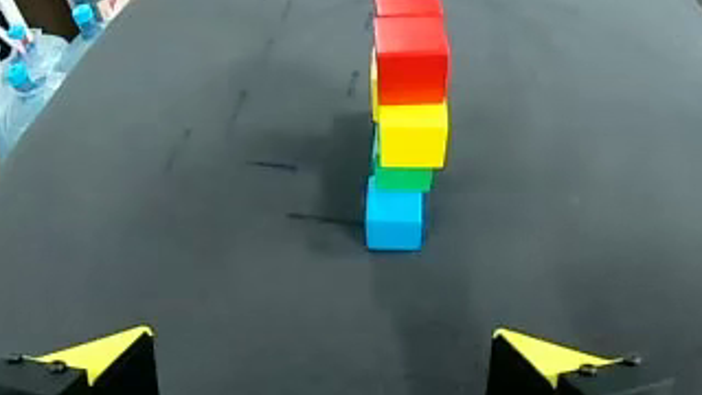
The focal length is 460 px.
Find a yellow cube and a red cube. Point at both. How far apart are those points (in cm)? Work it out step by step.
Yellow cube: at (413, 130), depth ≈ 20.3 cm
Red cube: at (413, 47), depth ≈ 18.9 cm
Difference in the image plane ≈ 3.5 cm
Depth difference = 20.3 − 18.9 = 1.4 cm
Distance = √(difference in the image plane² + depth difference²) = √(3.5² + 1.4²) = 3.8 cm
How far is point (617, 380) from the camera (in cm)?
6.4
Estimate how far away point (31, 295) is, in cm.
26.5
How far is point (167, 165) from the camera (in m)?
0.325
